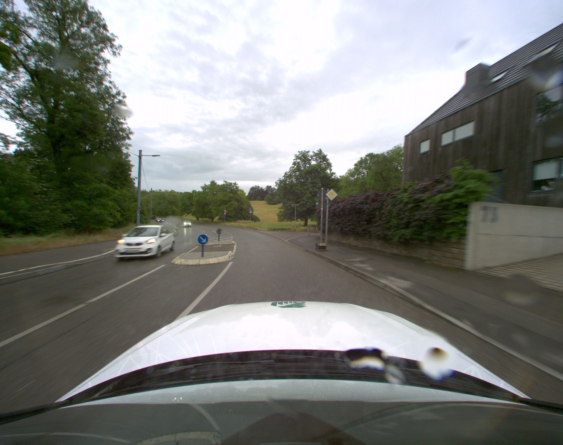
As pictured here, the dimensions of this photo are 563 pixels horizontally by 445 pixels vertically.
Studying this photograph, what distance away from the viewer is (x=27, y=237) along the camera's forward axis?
10.9 m

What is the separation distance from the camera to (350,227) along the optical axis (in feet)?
38.0

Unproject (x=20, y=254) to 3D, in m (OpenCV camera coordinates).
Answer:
(-10.99, 1.38, 8.73)

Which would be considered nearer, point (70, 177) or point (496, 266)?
point (496, 266)

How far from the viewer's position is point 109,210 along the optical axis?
68.3ft

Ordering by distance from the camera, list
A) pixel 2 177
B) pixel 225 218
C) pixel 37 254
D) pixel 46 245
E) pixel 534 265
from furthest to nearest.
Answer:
pixel 225 218, pixel 2 177, pixel 46 245, pixel 37 254, pixel 534 265

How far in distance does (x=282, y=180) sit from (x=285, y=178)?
783mm

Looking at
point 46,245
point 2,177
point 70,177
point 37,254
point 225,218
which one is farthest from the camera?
point 225,218

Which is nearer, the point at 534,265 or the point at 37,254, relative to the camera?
the point at 534,265

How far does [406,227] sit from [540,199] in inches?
242

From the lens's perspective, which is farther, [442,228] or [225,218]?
[225,218]

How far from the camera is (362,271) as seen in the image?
5.67m

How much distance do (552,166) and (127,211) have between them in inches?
1628

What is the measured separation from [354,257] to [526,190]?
27.5ft

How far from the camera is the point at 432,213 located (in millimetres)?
6477

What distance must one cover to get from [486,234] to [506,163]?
701cm

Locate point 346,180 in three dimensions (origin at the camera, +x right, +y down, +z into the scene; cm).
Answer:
(2056, -1342, 7106)

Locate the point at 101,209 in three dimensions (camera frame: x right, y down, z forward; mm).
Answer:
(-17318, -1072, 19843)

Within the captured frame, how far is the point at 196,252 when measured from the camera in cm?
951

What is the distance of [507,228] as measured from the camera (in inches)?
232

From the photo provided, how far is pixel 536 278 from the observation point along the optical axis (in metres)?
4.70

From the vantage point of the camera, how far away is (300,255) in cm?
935

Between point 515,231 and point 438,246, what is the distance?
1.85 metres
